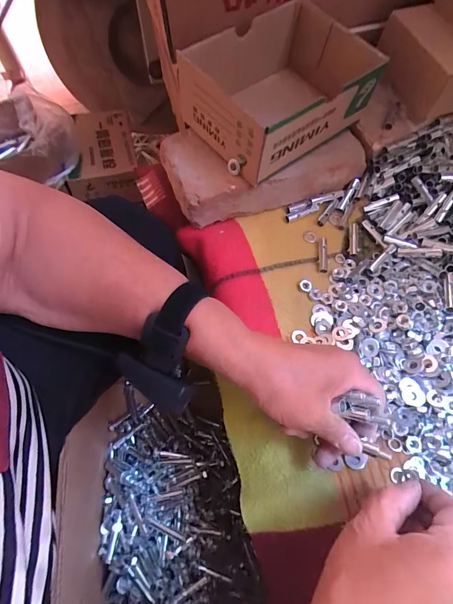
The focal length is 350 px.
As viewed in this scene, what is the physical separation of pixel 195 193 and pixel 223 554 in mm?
441

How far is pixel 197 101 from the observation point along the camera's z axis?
374 millimetres

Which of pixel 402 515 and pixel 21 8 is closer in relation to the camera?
pixel 402 515

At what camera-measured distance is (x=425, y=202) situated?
0.426 m

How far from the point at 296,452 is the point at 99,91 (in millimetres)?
1065

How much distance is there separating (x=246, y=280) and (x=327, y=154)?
0.595ft

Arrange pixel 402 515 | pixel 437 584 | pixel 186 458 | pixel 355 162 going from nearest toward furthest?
pixel 437 584 < pixel 402 515 < pixel 355 162 < pixel 186 458

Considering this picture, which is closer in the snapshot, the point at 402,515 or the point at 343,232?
the point at 402,515

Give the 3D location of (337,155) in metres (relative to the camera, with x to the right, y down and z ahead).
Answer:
(0.131, -0.173, 0.411)

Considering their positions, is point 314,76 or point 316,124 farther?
point 314,76

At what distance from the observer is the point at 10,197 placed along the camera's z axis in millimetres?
283

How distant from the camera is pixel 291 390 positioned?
9.57 inches

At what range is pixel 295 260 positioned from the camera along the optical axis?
0.400 m

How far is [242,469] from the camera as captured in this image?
0.323 m

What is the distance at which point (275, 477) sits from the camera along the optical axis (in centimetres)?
29.9

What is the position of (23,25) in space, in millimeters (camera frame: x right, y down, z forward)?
(-456, -622, 781)

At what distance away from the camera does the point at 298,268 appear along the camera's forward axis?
0.398 metres

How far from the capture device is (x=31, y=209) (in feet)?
0.941

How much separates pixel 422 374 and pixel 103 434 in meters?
0.425

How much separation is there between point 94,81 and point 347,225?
88.8 centimetres

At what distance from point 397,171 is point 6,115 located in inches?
24.89

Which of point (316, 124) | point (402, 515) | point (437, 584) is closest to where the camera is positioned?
point (437, 584)

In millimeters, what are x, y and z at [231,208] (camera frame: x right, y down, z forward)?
(6, -108, 401)
